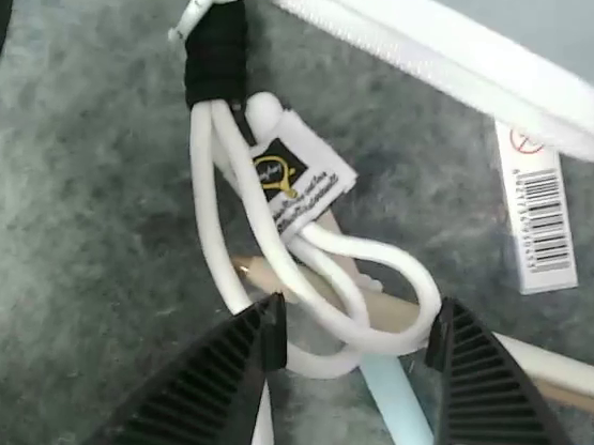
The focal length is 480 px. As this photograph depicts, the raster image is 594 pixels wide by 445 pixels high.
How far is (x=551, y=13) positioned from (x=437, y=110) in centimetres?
4.5

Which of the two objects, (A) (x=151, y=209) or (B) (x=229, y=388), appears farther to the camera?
(A) (x=151, y=209)

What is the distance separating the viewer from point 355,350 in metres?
0.145

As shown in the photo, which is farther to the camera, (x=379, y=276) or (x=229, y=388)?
(x=379, y=276)

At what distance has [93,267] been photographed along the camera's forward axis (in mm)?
160

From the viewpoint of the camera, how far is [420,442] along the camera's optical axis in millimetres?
145

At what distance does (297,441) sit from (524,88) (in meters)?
0.129

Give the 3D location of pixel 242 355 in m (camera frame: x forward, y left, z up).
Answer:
(0.106, 0.012, -0.029)

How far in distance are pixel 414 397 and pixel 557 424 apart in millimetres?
69

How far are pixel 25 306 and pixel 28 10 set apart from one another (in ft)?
0.311

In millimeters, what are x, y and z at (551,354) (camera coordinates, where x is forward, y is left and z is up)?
(141, -77, -40)

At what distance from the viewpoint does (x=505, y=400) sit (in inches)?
3.49

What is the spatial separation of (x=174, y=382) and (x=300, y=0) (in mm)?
113

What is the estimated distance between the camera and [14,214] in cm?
16.1

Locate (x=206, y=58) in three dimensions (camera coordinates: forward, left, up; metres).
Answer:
(0.147, 0.027, 0.049)

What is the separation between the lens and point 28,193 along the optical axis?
0.161m

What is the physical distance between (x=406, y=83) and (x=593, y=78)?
0.057 metres

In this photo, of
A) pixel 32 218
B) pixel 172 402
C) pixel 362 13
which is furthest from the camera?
pixel 32 218

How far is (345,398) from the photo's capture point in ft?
0.508

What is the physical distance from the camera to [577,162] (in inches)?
5.72

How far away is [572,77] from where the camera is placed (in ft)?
0.437

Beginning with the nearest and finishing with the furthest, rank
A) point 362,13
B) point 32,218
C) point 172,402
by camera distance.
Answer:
point 172,402 → point 362,13 → point 32,218
